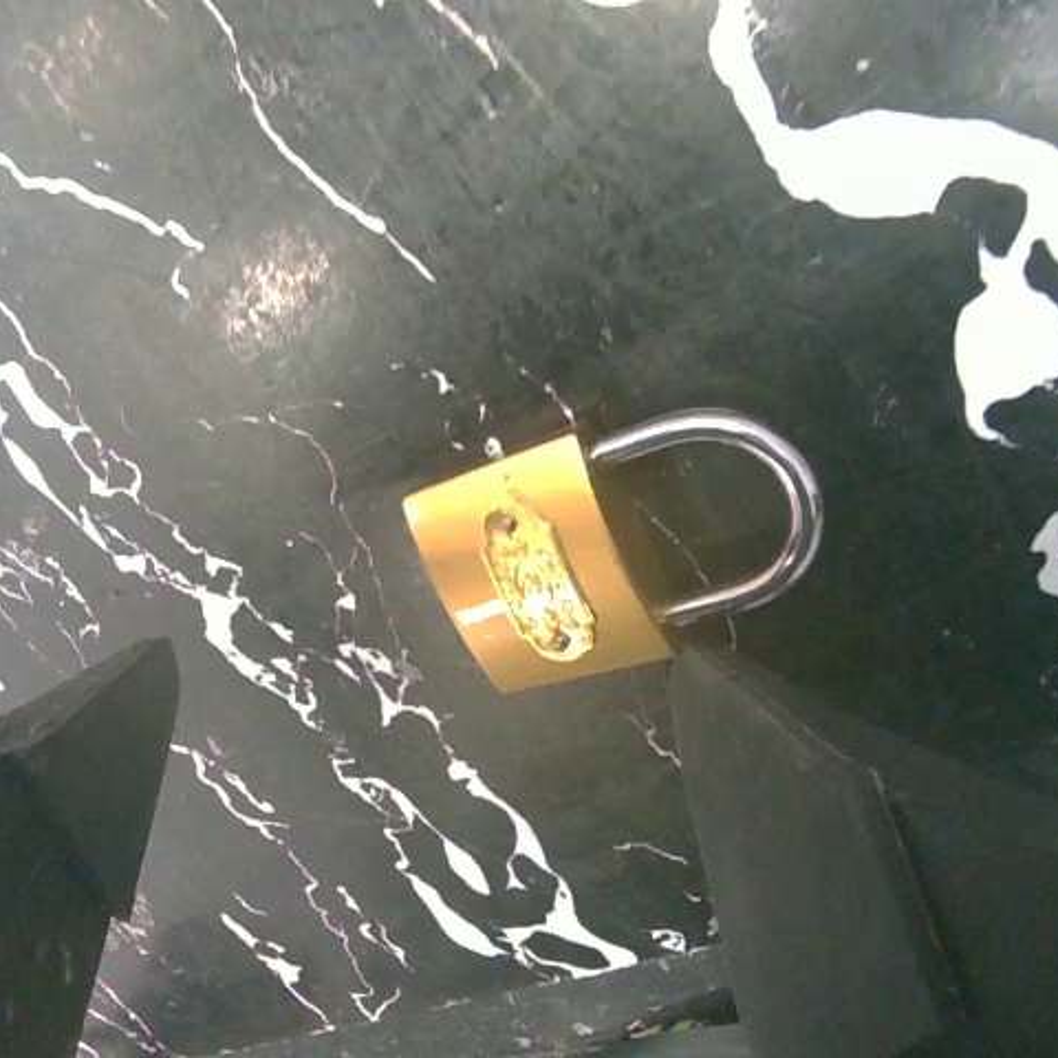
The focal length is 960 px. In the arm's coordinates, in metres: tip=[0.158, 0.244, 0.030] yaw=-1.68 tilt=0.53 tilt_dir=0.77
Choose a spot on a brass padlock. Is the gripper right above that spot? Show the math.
Brass padlock: at (556, 618)
Going straight down, the gripper lands at: (437, 586)
Error right in the image ≈ 0.025 m
Error up in the image ≈ 0.010 m, after correcting for the viewing angle (in raw pixels, the point is below the landing spot)
Image right, in the arm's axes = (cos(yaw), sin(yaw)) = (cos(-1.68), sin(-1.68)) = (-0.109, -0.994)
Image up, in the arm's axes = (-sin(yaw), cos(yaw)) = (0.994, -0.109)
Move = error right × image right + error up × image up = 0.025 × (-0.109, -0.994) + 0.010 × (0.994, -0.109) = (0.007, -0.026) m
Goal = tip + move = (0.158, 0.244) + (0.007, -0.026) = (0.165, 0.218) m
Length of the move = √(0.007² + (-0.026)²) = 0.027 m
Lined up (within 0.02 m)? 0.027 ≥ 0.02, so no
